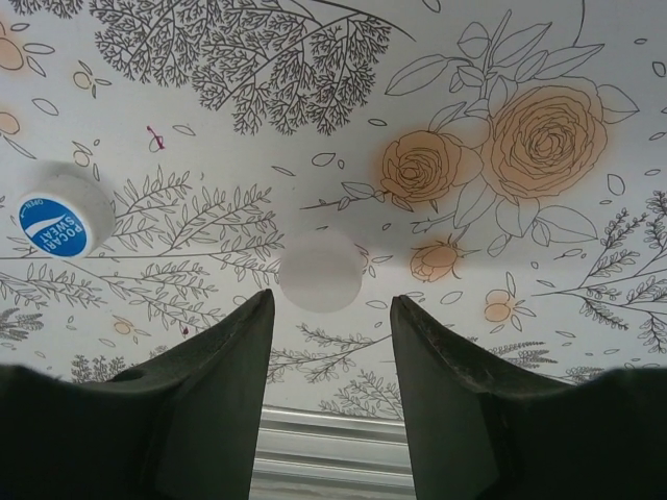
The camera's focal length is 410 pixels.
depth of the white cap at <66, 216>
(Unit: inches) Its depth is about 5.7 inches.
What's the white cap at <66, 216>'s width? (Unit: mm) About 31 millimetres, judging by the image.
